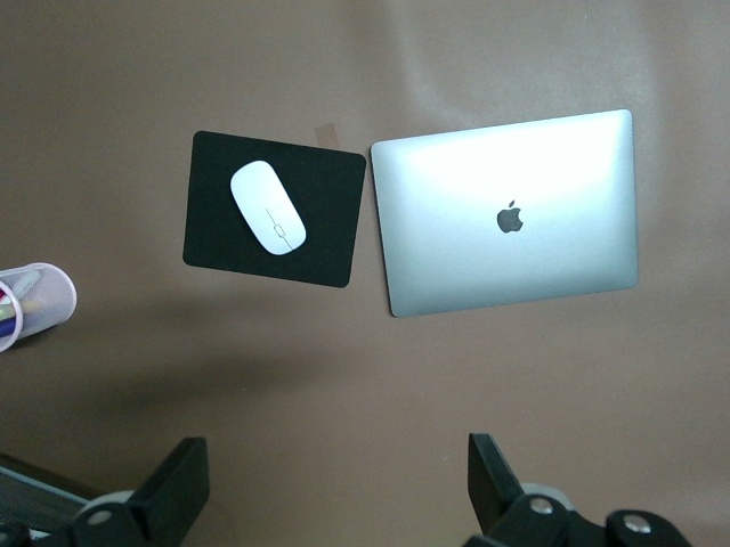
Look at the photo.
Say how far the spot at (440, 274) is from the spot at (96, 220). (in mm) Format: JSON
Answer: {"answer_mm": 425}
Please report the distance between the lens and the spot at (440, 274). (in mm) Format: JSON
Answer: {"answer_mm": 536}
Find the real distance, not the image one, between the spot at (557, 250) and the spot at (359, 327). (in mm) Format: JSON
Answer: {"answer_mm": 258}
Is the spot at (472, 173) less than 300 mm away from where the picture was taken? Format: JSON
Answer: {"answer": false}
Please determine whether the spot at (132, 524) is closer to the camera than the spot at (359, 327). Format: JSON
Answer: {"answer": true}
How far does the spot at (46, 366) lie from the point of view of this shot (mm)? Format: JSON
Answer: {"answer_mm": 568}
